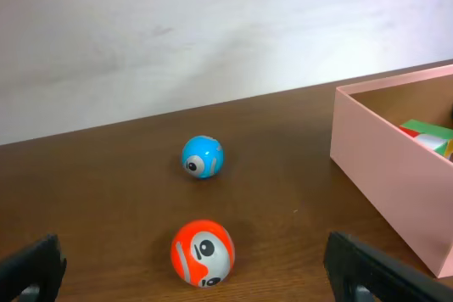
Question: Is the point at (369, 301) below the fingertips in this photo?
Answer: Yes.

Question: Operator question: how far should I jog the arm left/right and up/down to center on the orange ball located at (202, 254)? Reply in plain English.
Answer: To aim the arm at the orange ball located at (202, 254), jog it 0.5 cm to the right and 10.3 cm down.

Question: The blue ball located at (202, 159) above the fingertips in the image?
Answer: Yes.

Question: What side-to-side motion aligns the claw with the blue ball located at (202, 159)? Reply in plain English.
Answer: The lateral move that lines the hand up with the blue ball located at (202, 159) is 0.7 cm to the right.

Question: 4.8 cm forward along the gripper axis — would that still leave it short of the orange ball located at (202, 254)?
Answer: yes

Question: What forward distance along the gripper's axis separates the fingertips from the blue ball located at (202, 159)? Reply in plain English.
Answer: Moving straight along its axis, the tool tip reaches the level of the blue ball located at (202, 159) after 25.2 cm.

